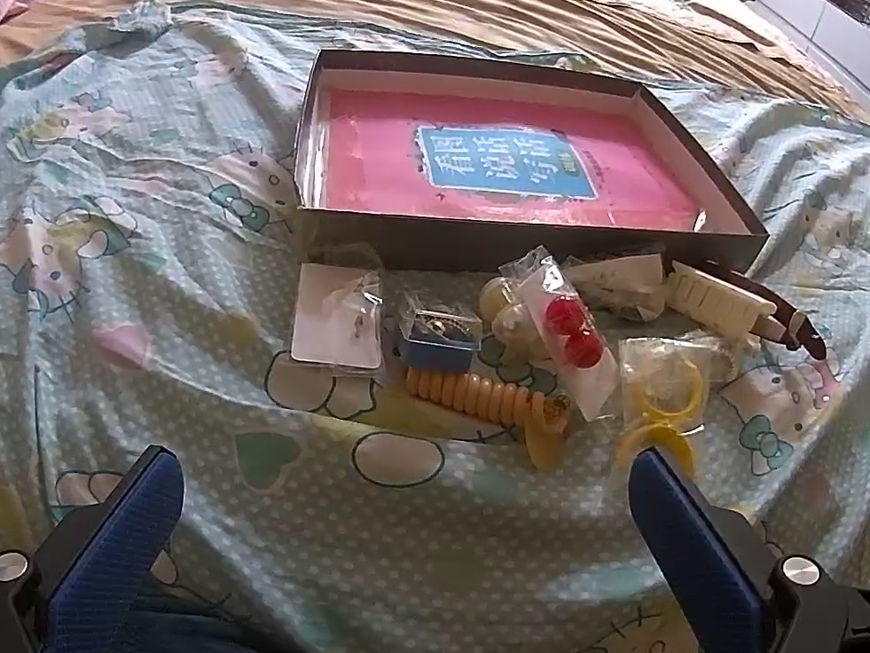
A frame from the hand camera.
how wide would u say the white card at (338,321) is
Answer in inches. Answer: I'd say 1.6 inches.
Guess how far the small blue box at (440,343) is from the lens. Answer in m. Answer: The depth is 0.227 metres.
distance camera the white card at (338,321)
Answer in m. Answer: About 0.251 metres.
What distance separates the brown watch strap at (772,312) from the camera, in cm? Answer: Roughly 24.4 centimetres.
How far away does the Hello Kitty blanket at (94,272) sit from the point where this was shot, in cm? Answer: Roughly 26.8 centimetres from the viewpoint.
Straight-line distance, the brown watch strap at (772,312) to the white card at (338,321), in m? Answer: About 0.228 metres.
